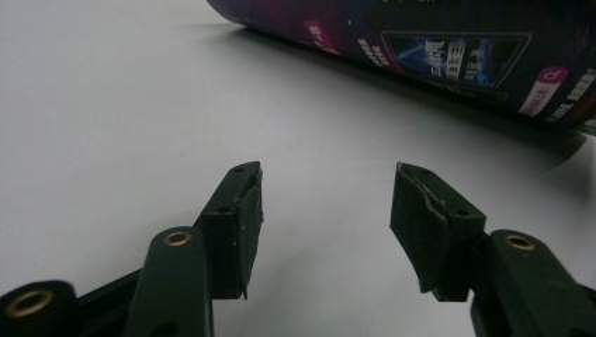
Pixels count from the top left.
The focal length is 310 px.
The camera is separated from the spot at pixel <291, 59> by 8.9 inches.
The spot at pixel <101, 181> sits 5.3 inches from the camera.
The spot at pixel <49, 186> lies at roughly 5.1 inches from the camera.
